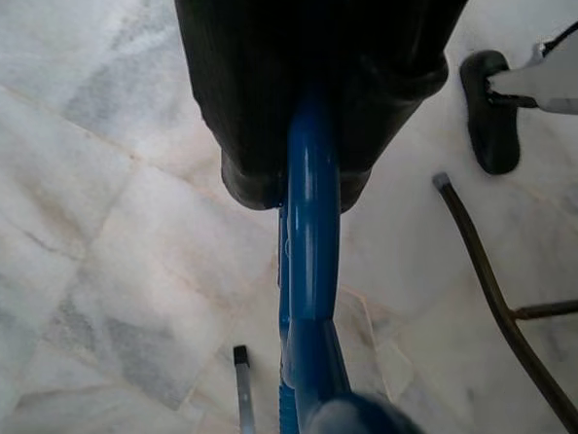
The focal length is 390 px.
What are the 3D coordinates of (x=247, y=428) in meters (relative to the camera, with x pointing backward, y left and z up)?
(-0.553, 0.061, -0.308)

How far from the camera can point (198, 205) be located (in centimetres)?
64.0

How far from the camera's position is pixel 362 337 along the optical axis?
2.169 feet

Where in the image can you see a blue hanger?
(311, 310)

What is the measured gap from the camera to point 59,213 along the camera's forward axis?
0.630 metres

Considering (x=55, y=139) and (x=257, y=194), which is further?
(x=55, y=139)

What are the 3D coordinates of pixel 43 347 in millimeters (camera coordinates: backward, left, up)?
(-647, 420, -223)

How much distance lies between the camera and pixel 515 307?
0.661 metres

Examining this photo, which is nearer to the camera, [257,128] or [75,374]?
[257,128]

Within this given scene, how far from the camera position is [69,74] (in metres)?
0.620

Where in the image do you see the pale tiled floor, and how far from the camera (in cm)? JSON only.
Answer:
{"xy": [92, 182], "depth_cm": 63.4}

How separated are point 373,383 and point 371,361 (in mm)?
42

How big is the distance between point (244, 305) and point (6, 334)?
40.8 cm

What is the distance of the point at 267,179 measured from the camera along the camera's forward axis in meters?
0.077

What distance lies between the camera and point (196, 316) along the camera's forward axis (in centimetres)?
64.7

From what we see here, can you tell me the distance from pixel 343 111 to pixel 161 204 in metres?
0.613

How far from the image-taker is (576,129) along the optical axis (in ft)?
2.107

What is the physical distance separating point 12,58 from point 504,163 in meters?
0.811
